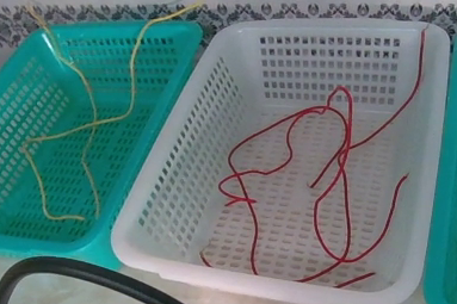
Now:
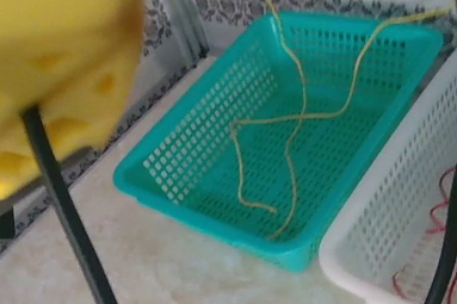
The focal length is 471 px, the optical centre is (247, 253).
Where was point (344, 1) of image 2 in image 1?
[112, 9]
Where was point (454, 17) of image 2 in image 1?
[211, 9]
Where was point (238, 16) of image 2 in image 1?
[16, 37]
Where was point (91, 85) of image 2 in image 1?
out of view
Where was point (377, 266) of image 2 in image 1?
[183, 246]
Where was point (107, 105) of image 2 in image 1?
moved
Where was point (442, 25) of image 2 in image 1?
[203, 19]
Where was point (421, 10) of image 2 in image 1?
[181, 7]
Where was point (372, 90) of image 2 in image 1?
[158, 88]
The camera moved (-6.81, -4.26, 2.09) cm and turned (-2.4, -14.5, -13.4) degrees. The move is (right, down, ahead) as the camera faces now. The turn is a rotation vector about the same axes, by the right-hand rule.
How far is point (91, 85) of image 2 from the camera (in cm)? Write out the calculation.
Match in image 1: out of view, so can't triangulate
Depth by eye ≈ 7.7 cm
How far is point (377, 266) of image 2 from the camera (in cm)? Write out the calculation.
Match in image 1: (183, 246)
Lens distortion: small
Corrected for the turn = (183, 246) rotated by (2.4, 14.5, 13.4) degrees = (307, 226)
Shift in x = 307 - 377 = -70 px
Pixels from centre = 307 - 247 = 60 px
Depth = (focal length · move right - pixels from centre · move ahead) / shift = (471 · (-6.81) - 60 · 2.09) / (-70) = (-3207.51 - 125.4) / (-70) = -3332.91 / (-70) = 47.6 cm
